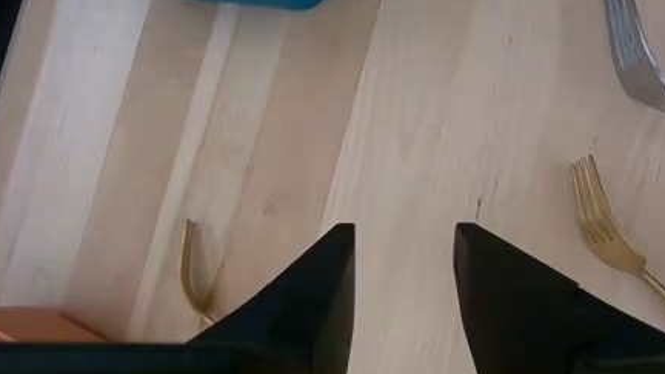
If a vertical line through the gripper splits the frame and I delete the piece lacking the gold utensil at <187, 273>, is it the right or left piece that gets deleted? right
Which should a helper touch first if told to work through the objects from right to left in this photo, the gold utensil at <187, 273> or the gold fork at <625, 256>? the gold fork
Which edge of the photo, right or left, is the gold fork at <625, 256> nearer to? right
